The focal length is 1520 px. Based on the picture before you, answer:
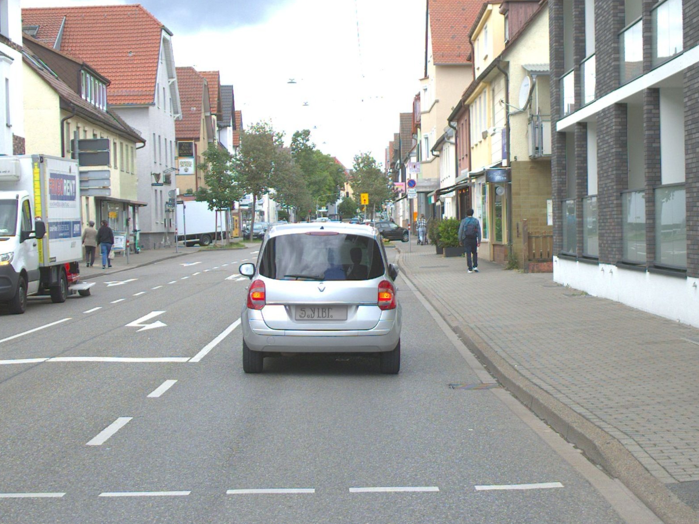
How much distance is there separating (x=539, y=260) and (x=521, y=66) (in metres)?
5.76

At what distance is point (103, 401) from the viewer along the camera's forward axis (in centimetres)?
1332

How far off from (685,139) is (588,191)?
1127cm

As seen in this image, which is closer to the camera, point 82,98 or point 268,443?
point 268,443

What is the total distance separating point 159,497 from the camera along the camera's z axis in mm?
8596

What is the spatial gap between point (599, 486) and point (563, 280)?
83.7 feet

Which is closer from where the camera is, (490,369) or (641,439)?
(641,439)

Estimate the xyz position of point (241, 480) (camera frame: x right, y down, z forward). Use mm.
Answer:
(-638, 1286, 9000)

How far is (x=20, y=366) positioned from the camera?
1678 cm

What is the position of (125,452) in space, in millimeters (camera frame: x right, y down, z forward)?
(-1535, 1299, 10416)

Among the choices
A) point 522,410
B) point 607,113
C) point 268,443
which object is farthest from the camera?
point 607,113

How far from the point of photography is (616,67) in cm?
2633

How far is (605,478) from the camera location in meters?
8.90

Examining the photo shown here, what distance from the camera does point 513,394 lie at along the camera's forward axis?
1411 centimetres

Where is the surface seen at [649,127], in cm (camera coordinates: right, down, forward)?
(515, -229, 2615)

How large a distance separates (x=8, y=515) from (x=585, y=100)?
2321 centimetres

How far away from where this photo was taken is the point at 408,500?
27.0ft

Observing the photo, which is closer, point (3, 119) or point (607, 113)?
point (607, 113)

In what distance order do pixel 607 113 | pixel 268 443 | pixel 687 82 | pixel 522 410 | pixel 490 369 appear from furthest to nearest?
pixel 607 113, pixel 687 82, pixel 490 369, pixel 522 410, pixel 268 443

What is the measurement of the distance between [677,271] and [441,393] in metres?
7.98

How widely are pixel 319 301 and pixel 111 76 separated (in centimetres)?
5551

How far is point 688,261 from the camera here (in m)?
21.0

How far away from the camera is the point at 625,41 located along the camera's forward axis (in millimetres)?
25359
